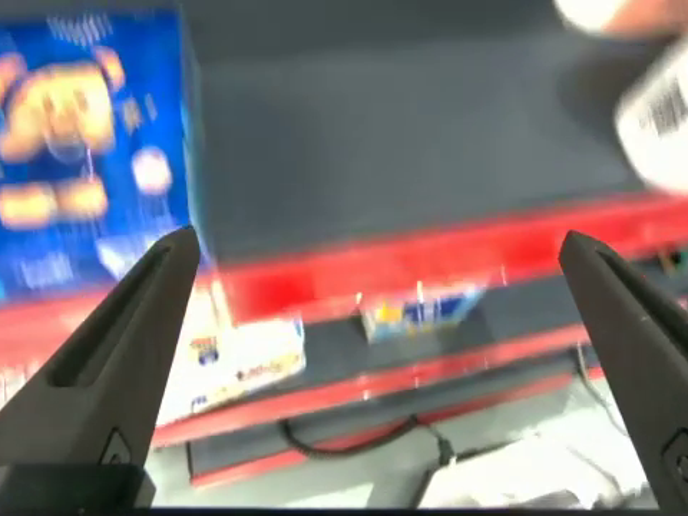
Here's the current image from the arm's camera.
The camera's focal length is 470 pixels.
what is the distance from camera to the spot at pixel (313, 371) minus the distance to the spot at pixel (652, 333)
569 mm.
what is the distance from camera to the spot at pixel (321, 381) minus the distance to the spot at pixel (68, 205)
440 mm.
what is the distance from camera to the spot at pixel (270, 480) minus the distance to the spot at pixel (209, 217)
715 mm.
Estimate the distance between the camera and the spot at pixel (350, 69).
329 mm.
Can you estimate how far the spot at pixel (68, 205) is from the spot at pixel (209, 217)?
76 mm.
